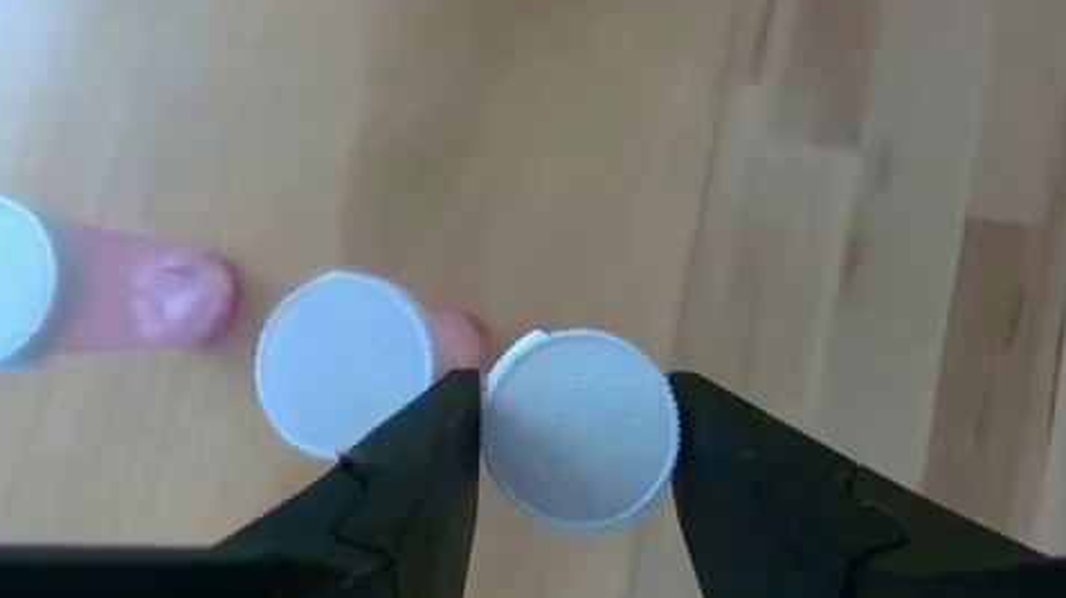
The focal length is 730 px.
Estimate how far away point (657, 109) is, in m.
0.159
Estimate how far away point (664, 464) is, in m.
0.092
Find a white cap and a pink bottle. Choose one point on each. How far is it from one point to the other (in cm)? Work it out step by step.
White cap: pixel (347, 356), depth: about 10.3 cm
Pink bottle: pixel (28, 284), depth: about 11.0 cm
Gap across the image: about 5.2 cm
Depth gap = 11.0 - 10.3 = 0.7 cm
Total distance = sqrt(gap across the image^2 + depth gap^2) = sqrt(5.2^2 + 0.7^2) = 5.2 cm
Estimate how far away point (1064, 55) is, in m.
0.290
